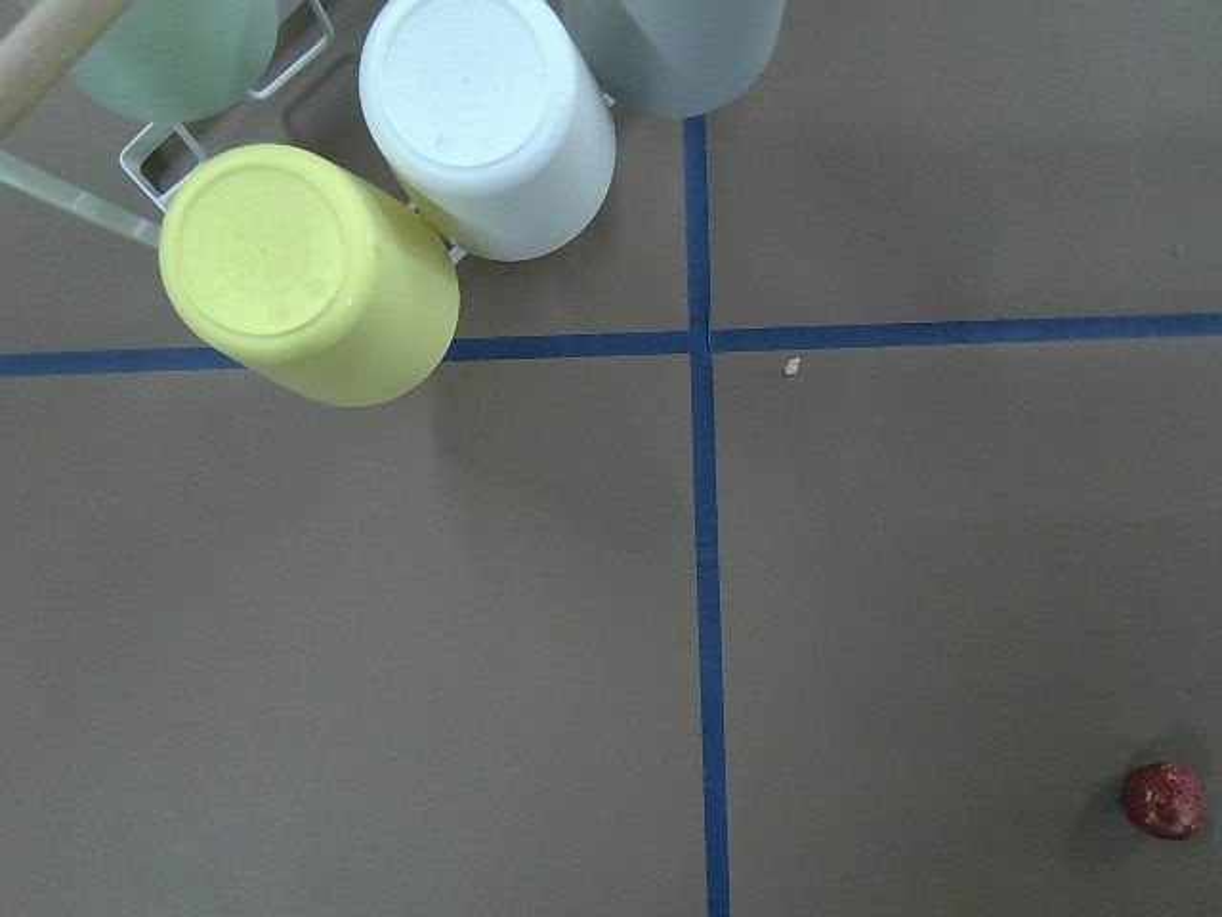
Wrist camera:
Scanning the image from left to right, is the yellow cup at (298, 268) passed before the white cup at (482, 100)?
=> yes
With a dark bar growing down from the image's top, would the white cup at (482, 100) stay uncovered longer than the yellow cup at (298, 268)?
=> no
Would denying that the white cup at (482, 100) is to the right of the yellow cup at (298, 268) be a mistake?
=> yes
